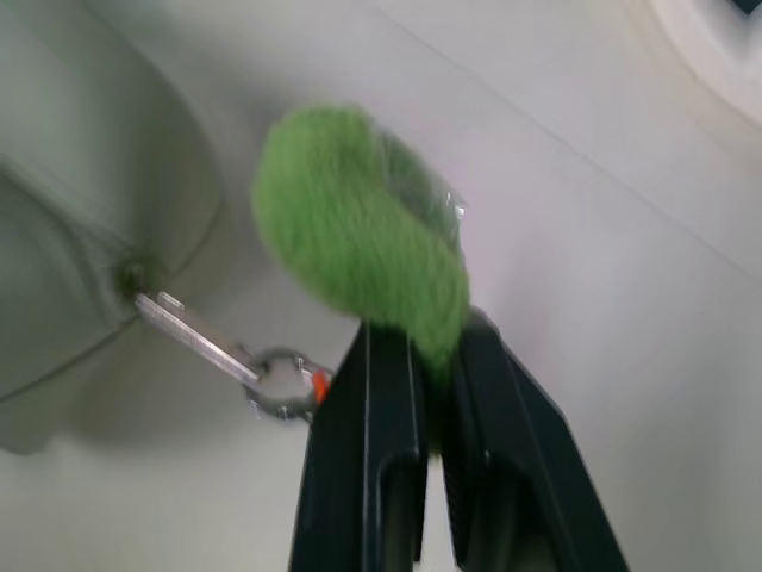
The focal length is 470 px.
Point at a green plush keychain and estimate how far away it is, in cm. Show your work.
Pixel: (358, 244)
Edge pixels: (302, 283), (410, 211)
Apparent size = √((410 − 302)² + (283 − 211)²) = 130 px
True size ≈ 2.0 cm
Distance = focal length × true size / apparent size = 470 × 2.0 / 130 = 7.2 cm
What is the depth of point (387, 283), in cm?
6.9
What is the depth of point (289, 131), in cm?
7.3
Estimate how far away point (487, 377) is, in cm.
6.5
